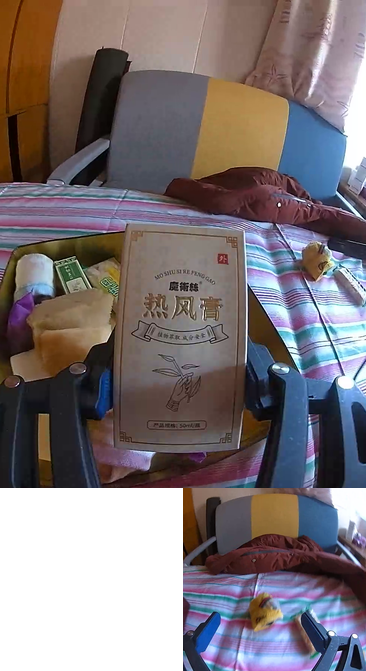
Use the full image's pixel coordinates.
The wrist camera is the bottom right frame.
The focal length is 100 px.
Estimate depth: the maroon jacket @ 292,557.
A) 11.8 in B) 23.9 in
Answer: A)
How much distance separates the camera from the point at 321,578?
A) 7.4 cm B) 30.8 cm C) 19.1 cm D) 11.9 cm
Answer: B)
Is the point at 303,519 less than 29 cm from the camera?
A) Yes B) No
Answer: B)
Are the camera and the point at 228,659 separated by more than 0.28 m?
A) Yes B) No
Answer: B)
